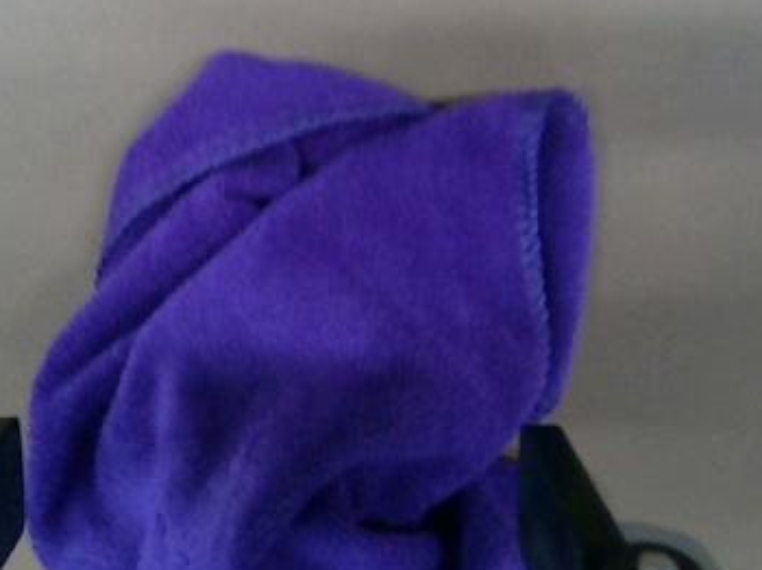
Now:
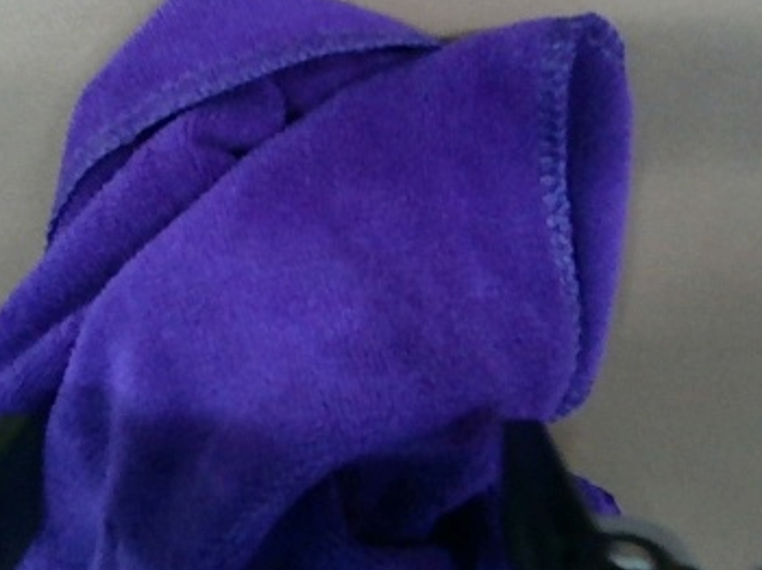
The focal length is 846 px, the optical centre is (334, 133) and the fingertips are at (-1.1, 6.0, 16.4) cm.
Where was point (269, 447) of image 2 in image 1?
[290, 452]
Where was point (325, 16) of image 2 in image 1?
[334, 87]
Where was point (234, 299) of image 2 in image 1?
[260, 329]
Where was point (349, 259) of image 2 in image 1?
[355, 295]
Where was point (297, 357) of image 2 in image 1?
[312, 377]
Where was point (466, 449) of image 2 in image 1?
[452, 452]
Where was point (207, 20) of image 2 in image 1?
[235, 92]
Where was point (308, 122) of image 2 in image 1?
[320, 178]
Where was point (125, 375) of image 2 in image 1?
[169, 391]
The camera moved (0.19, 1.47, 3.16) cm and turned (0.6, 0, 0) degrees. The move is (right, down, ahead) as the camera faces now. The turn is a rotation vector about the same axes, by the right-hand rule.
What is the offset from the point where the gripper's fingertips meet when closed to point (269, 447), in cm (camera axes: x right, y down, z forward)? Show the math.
Same point in image 1: (290, 452)
Lens distortion: small
With the camera's turn undone = (290, 452) rotated by (-0.6, 0, 0) degrees = (290, 462)
Parallax in x = 290 - 269 = 21 px
Pixels from centre = 290 - 334 = -44 px
Depth = (focal length * move right - pixels from centre * move ahead) / parallax = (846 * 0.19 - (-44) * 3.16) / 21 = (160.74 - (-139.04)) / 21 = 299.78 / 21 = 14.3 cm
Right of the camera = (x - centre x) * depth / focal length = (269 - 334) * 14.3 / 846 = -1.1 cm
Down from the camera = (y - centre y) * depth / focal length = (447 - 133) * 14.3 / 846 = 5.3 cm
From the fingertips = (right, down, depth) - fingertips = (-1.1, 5.3, 14.3) - (-1.1, 6.0, 16.4) = (0.0, -0.7, -2.1) cm
Between the fingers? yes
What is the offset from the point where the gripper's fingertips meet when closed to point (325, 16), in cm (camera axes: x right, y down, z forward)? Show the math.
Same point in image 1: (334, 87)
Lens distortion: small
With the camera's turn undone = (334, 87) rotated by (-0.6, 0, 0) degrees = (334, 96)
Parallax in y = 96 - 16 = 80 px
Pixels from centre = 96 - 133 = -37 px
Depth = (focal length * move down - pixels from centre * move ahead) / parallax = (846 * 1.47 - (-37) * 3.16) / 80 = (1243.62 - (-116.92)) / 80 = 1360.54 / 80 = 17.0 cm
Right of the camera = (x - centre x) * depth / focal length = (325 - 334) * 17.0 / 846 = -0.2 cm
Down from the camera = (y - centre y) * depth / focal length = (16 - 133) * 17.0 / 846 = -2.4 cm
From the fingertips = (right, down, depth) - fingertips = (-0.2, -2.4, 17.0) - (-1.1, 6.0, 16.4) = (0.9, -8.4, 0.6) cm
Between the fingers? no
